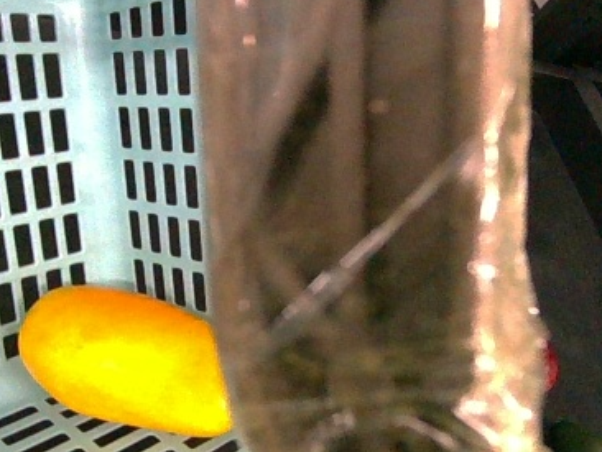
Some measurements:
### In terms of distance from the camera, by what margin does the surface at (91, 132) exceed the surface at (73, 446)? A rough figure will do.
Approximately 2 inches.

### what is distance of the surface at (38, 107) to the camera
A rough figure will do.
Approximately 13 inches.

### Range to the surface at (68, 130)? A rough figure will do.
Approximately 13 inches.

